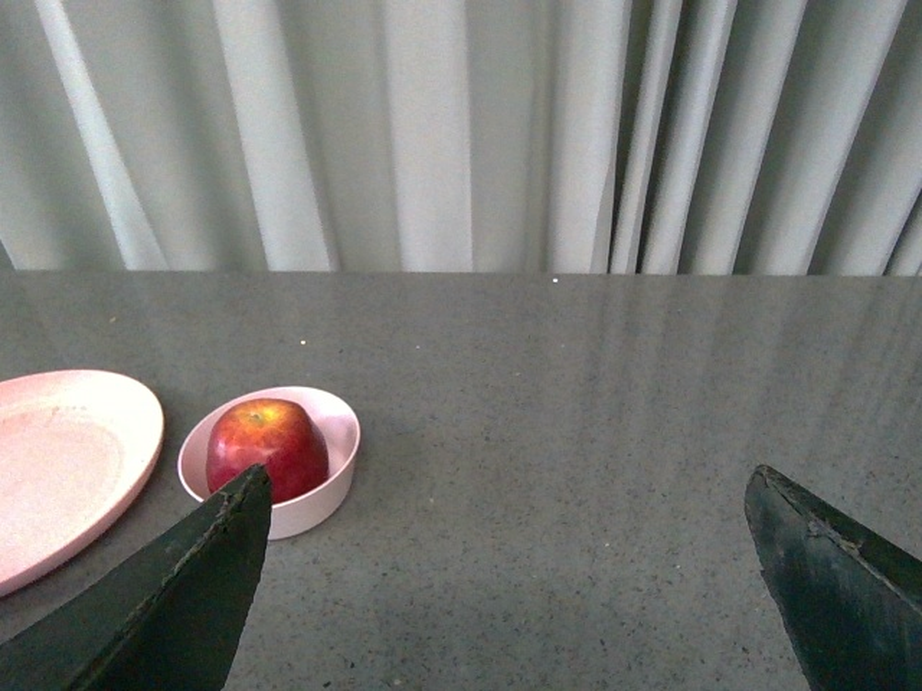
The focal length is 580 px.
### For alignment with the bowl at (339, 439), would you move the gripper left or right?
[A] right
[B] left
[B]

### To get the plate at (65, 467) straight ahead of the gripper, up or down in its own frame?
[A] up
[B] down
[B]

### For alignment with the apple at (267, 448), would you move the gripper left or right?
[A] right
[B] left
[B]

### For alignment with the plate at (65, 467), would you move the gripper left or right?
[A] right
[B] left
[B]

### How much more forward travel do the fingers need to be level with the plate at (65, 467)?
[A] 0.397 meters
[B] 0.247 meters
[B]

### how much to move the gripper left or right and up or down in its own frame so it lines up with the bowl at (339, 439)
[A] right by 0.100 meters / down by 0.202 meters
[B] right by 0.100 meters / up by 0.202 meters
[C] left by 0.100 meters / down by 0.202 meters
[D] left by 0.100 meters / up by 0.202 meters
[C]

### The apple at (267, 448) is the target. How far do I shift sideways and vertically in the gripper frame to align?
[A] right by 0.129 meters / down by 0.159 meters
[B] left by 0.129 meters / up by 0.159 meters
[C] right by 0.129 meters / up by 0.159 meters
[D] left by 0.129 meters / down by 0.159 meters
[D]

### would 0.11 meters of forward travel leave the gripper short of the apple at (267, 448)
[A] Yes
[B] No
[A]

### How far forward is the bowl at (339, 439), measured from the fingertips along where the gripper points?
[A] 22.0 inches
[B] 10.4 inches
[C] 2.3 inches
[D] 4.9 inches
[B]

